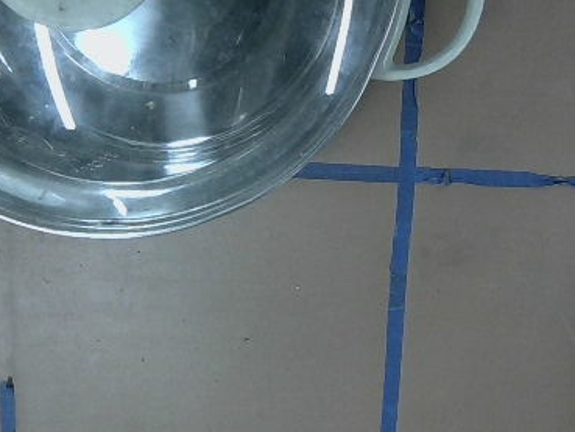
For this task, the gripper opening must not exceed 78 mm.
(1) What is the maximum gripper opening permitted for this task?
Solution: 78 mm
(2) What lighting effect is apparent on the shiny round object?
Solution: Bright reflections of light
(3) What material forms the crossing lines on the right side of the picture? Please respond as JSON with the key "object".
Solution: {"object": "blue tape"}
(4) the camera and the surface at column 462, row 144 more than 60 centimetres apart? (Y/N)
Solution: N
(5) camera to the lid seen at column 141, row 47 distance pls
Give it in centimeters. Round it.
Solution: 38
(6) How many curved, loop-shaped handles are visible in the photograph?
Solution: One
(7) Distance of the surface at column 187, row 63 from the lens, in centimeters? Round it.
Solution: 38
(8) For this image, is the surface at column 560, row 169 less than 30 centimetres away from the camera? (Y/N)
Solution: N
